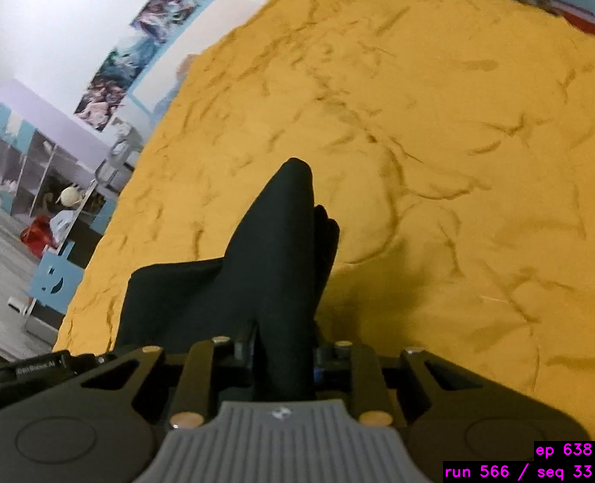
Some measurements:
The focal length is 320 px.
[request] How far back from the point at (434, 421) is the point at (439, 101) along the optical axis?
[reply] approximately 25.2 cm
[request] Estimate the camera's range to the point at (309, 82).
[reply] approximately 61.1 cm
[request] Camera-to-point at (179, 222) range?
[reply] approximately 68.6 cm
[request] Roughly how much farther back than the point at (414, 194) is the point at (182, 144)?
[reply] approximately 89.2 cm
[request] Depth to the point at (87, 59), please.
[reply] approximately 155.9 cm
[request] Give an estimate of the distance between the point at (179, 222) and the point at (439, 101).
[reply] approximately 57.6 cm
